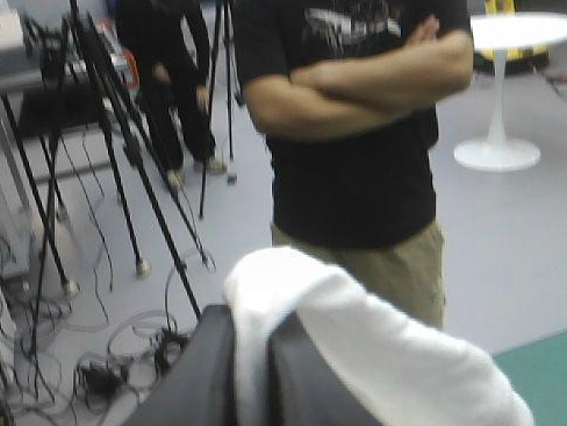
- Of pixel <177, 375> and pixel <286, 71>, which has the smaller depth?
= pixel <177, 375>
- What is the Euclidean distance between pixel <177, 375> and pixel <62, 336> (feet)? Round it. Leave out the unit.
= 8
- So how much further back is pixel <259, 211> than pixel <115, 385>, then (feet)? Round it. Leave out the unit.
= 3
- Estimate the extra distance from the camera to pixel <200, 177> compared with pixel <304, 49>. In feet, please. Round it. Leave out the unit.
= 8
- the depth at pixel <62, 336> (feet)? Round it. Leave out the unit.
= 8
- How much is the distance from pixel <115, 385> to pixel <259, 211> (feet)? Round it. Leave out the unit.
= 4
